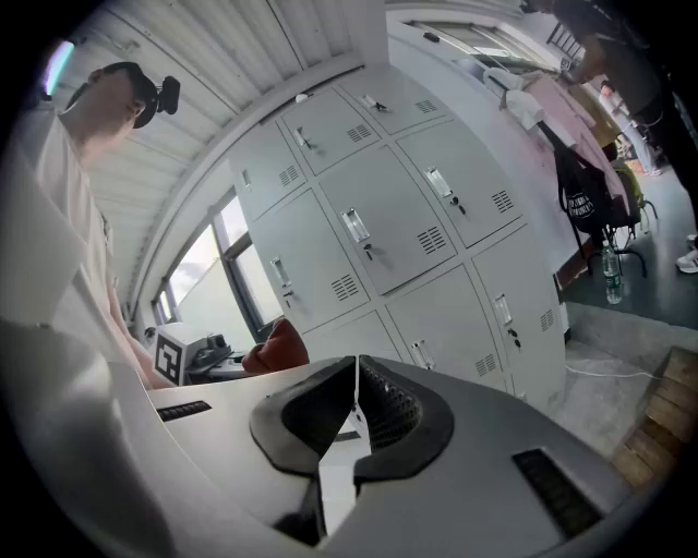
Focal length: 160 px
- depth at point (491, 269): 393 mm.
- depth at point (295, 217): 507 mm.
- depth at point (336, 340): 492 mm.
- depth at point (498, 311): 390 mm.
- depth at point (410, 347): 447 mm.
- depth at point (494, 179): 374 mm.
